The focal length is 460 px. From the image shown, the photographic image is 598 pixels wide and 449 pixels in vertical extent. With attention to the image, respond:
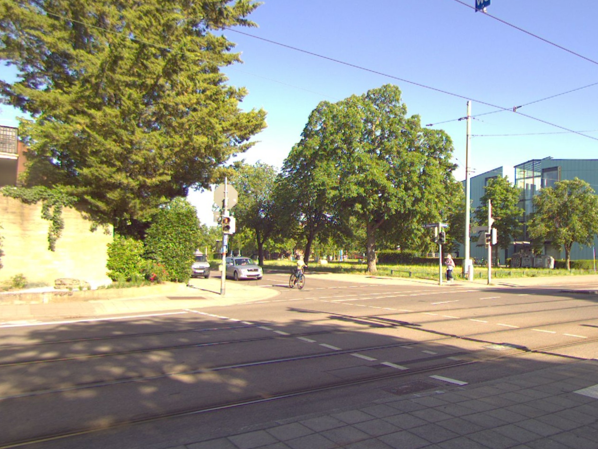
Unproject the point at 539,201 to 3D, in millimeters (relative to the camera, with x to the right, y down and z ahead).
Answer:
(24950, -2271, 46750)

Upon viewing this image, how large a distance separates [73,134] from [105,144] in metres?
1.42

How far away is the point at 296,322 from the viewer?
9306 mm

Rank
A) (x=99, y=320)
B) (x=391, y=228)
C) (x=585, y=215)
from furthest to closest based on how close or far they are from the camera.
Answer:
(x=585, y=215) → (x=391, y=228) → (x=99, y=320)

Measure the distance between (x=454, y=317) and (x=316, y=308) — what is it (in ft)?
11.9

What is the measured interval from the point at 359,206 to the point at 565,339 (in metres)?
25.2

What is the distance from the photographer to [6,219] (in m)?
15.8

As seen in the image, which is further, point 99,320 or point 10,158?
point 10,158

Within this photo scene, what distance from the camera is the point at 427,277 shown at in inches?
1084

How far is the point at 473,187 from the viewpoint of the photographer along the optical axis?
239 ft

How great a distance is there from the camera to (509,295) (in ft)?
52.6

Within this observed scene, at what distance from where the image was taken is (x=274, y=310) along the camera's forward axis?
38.1 ft

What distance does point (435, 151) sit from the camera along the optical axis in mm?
32432

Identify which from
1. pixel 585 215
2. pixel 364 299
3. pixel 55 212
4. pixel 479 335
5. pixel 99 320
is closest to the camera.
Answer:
pixel 479 335

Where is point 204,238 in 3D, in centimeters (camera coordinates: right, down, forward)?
(-1407, 210, 7081)

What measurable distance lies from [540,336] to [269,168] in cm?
4453

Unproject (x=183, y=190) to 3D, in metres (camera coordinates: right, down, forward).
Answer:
(-5.18, -1.49, 21.54)

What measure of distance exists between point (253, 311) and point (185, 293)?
5715mm

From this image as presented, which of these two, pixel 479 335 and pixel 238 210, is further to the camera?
pixel 238 210

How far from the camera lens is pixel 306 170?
34729 millimetres

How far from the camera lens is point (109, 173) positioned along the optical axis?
15.5 metres

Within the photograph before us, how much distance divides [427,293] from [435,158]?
17480 millimetres

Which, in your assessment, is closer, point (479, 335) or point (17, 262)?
point (479, 335)
